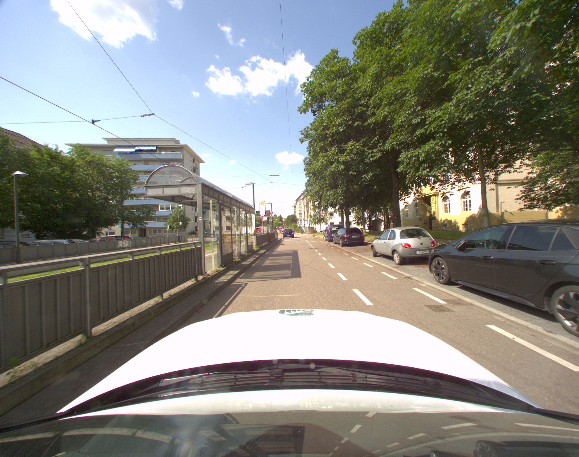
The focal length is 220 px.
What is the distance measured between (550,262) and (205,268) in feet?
22.2

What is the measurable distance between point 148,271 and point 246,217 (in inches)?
314

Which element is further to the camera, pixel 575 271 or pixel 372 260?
pixel 372 260

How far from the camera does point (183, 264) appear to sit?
16.0ft

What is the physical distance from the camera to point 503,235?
3.94 meters

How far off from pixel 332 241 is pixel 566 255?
20623mm

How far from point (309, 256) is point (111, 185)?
3184 cm

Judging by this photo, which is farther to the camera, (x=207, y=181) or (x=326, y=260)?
(x=326, y=260)

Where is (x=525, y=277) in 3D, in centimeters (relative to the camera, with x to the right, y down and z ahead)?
(368, 78, 343)

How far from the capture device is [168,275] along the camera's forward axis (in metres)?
4.26

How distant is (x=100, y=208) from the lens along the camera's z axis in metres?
26.7

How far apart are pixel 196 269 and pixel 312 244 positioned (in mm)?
15233

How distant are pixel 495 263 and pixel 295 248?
13.6 metres

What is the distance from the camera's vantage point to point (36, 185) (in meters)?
20.4

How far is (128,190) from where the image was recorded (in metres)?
28.9

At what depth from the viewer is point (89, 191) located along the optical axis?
29580 mm

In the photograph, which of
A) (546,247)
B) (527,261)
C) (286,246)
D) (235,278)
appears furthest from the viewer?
(286,246)

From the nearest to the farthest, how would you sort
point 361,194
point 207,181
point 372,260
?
point 207,181, point 372,260, point 361,194

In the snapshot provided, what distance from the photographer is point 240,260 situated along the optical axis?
9.21m

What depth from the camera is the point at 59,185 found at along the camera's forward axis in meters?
26.7

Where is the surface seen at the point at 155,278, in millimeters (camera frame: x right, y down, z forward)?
(-2462, 906, 3858)

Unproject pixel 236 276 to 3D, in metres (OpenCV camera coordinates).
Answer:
(-1.83, 1.54, 6.89)

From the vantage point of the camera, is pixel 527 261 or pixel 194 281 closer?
pixel 527 261
